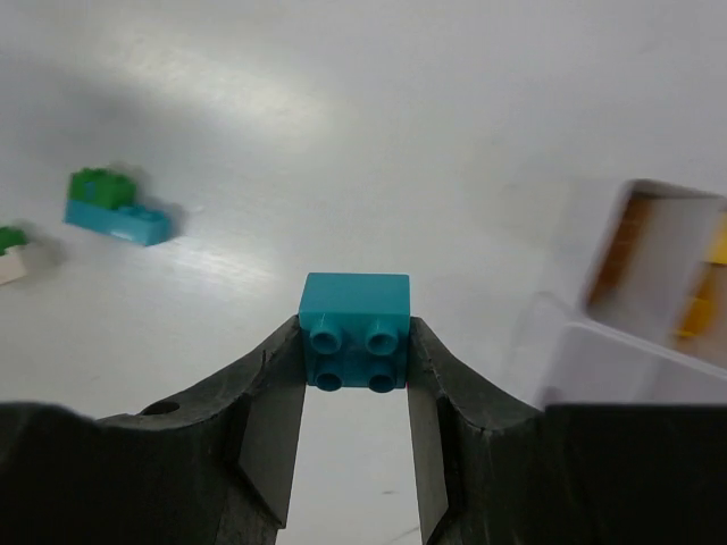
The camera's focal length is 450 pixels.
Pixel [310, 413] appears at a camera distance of 14.8 in.
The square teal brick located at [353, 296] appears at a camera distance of 5.4 in.
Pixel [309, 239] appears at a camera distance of 13.5 in.
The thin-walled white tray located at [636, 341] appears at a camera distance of 10.7 in.
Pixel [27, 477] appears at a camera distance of 1.3 in.
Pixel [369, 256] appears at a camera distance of 13.5 in.
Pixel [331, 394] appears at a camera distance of 14.6 in.
